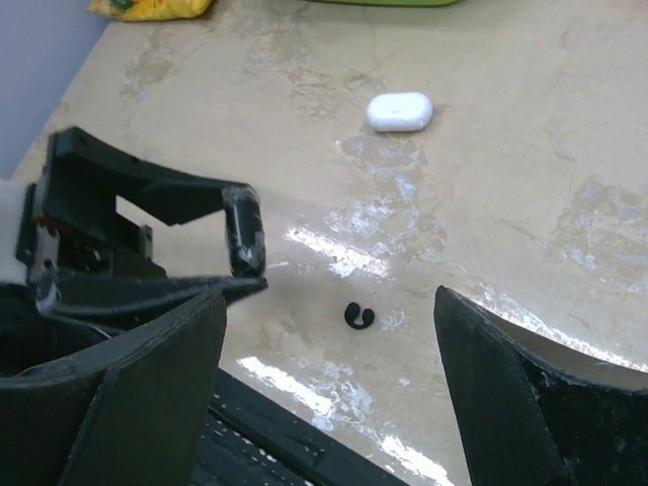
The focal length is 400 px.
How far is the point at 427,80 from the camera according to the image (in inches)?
16.60

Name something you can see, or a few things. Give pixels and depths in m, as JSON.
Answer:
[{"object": "earbuds", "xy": [358, 317], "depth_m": 0.366}]

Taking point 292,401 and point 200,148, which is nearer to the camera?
point 292,401

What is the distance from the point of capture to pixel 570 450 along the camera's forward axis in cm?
6.4

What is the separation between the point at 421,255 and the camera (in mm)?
368

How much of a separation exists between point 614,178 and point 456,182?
0.130 metres

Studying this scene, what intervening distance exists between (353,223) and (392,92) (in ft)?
0.504

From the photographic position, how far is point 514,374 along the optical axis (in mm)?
82

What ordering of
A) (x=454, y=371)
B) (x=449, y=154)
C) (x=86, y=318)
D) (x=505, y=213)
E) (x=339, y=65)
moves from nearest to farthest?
(x=454, y=371), (x=86, y=318), (x=505, y=213), (x=449, y=154), (x=339, y=65)

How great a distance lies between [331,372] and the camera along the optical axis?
0.361 metres

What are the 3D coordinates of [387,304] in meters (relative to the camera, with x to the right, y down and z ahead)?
(0.050, 0.050, 0.364)

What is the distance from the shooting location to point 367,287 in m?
0.375

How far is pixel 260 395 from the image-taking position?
375mm

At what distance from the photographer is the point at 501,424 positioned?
89 mm

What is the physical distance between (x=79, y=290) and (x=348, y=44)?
406 millimetres

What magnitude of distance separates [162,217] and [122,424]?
0.246 metres

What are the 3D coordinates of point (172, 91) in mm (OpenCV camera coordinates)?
(-218, -215, 540)

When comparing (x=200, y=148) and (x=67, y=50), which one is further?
(x=67, y=50)
